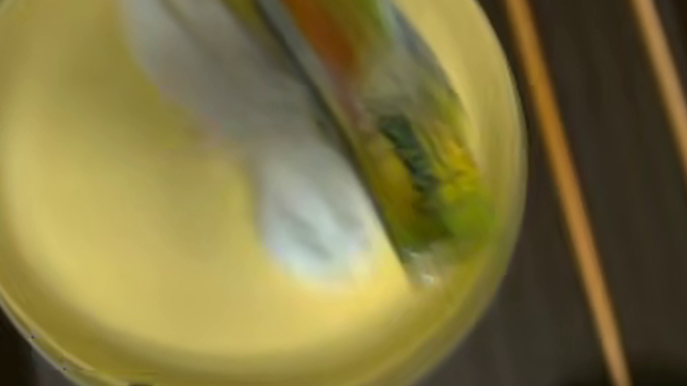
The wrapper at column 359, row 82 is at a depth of 219 millimetres.
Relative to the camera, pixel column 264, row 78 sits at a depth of 207 millimetres.
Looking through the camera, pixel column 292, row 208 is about 217 millimetres away.
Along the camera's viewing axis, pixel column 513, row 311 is 244 millimetres out.
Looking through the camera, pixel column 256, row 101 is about 204 millimetres away.
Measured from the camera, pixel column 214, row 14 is 216 millimetres away.
